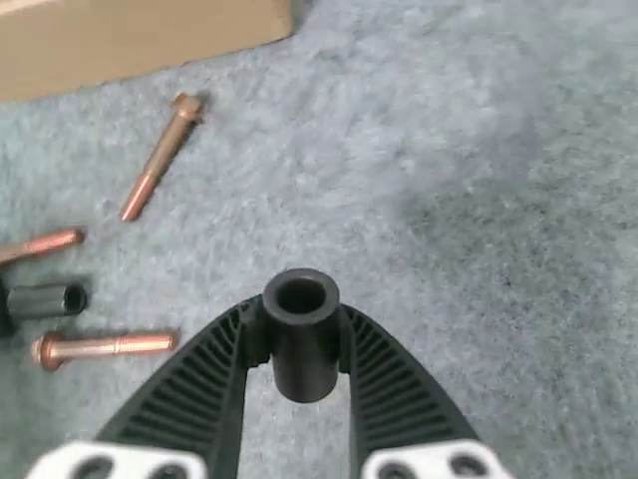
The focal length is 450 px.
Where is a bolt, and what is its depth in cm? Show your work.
Location: (52, 349)
Endpoints: (31, 351), (159, 351)
Size in pixels = 159 - 31 = 128 px
Physical size: about 6.5 cm
Depth = focal length * physical size / size in pixels = 450 * 6.5 / 128 = 22.9 cm
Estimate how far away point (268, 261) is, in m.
0.233
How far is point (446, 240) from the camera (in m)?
0.220
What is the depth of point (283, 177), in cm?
23.9
